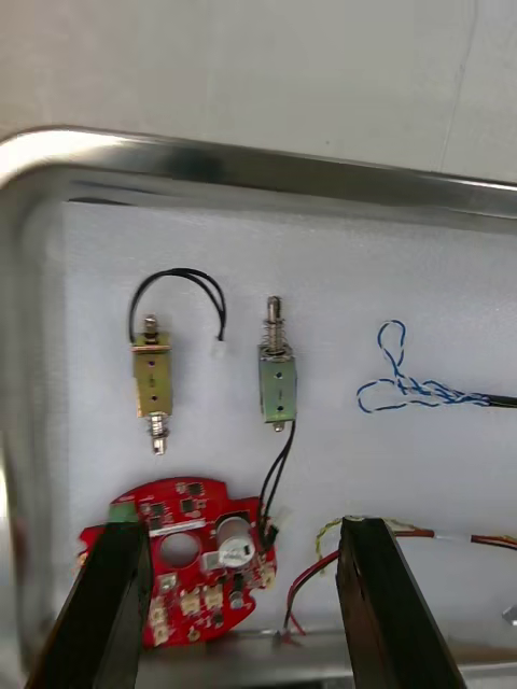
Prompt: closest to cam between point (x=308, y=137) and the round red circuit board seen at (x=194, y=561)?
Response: point (x=308, y=137)

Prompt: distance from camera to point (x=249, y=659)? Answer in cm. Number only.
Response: 22.3

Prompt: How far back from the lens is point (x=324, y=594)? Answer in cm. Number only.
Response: 23.3

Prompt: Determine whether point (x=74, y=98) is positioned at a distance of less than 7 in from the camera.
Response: Yes.

